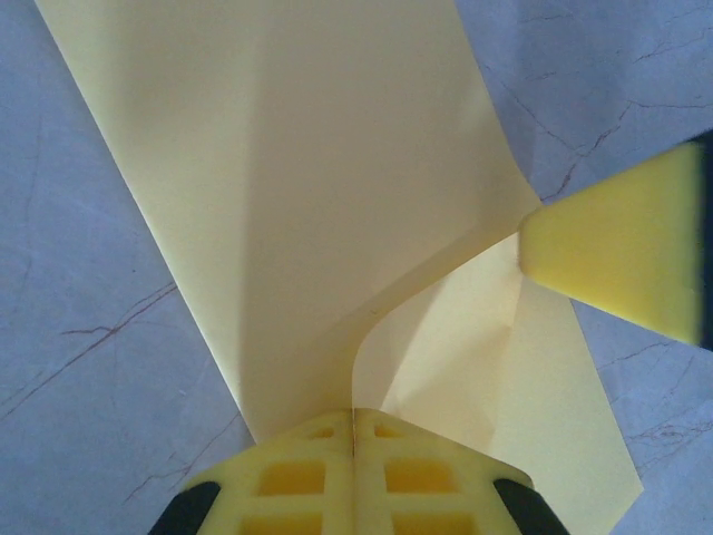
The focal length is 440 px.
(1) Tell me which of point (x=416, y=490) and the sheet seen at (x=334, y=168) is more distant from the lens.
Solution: sheet seen at (x=334, y=168)
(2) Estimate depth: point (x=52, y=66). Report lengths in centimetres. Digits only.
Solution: 7.7
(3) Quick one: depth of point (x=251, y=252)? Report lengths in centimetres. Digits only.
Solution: 9.0
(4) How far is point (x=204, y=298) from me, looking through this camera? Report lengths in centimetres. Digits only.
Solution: 8.5
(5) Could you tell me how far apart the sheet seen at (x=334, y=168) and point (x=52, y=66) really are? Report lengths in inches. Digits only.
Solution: 2.2
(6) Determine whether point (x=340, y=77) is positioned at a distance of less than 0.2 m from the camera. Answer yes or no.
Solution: yes
